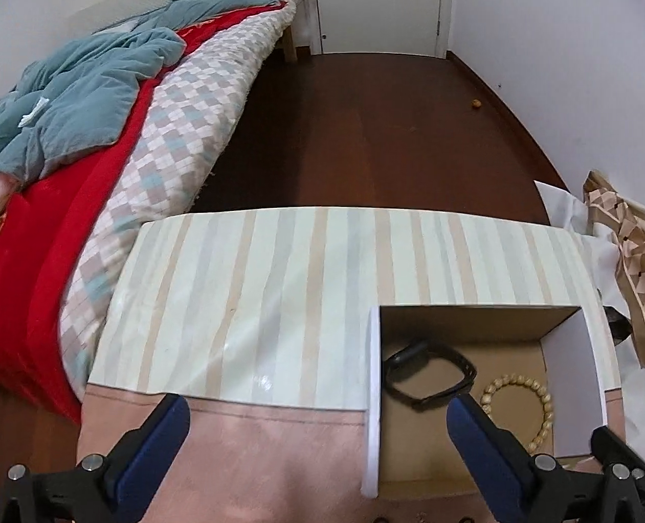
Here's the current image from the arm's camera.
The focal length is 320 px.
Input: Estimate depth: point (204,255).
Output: The camera is 32.3 cm from point (204,255).
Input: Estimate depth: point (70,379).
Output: The camera is 24.5 cm from point (70,379).
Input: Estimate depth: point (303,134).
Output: The camera is 122.5 cm from point (303,134).
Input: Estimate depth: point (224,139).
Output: The camera is 53.1 cm from point (224,139).
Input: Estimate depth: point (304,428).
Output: The camera is 22.0 cm from point (304,428).
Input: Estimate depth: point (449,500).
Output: The camera is 17.6 cm from point (449,500).
